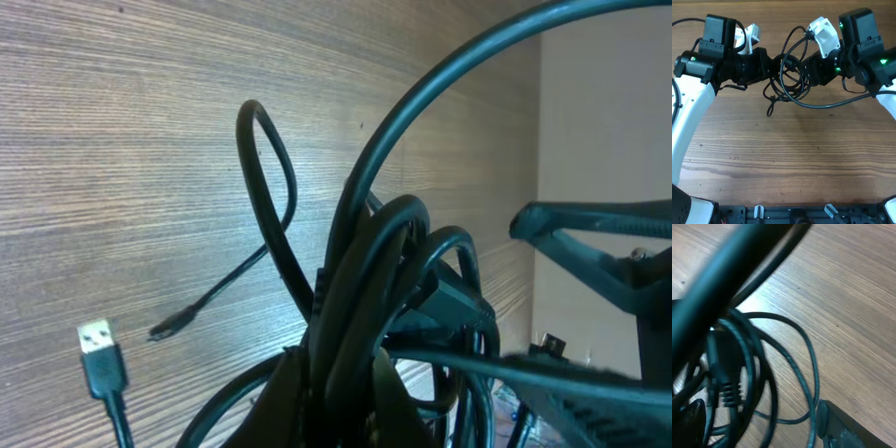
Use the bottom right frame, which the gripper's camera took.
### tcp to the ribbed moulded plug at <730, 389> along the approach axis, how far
0.4 inches.

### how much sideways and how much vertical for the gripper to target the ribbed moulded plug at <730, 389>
Approximately 0.7 inches left and 0.1 inches up.

